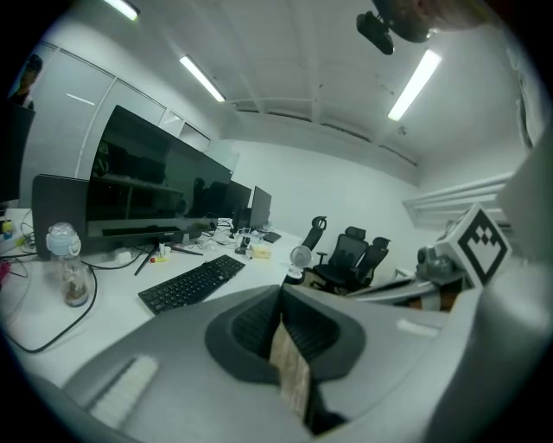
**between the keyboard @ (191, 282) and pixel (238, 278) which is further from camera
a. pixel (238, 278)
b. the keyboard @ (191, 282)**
a. pixel (238, 278)

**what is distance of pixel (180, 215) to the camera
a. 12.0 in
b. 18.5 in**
b. 18.5 in

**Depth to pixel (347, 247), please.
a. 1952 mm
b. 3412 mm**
a. 1952 mm

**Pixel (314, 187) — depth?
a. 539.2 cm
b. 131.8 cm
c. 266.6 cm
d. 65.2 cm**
c. 266.6 cm

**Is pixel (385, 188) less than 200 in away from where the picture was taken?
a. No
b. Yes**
b. Yes

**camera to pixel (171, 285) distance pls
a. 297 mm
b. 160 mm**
a. 297 mm

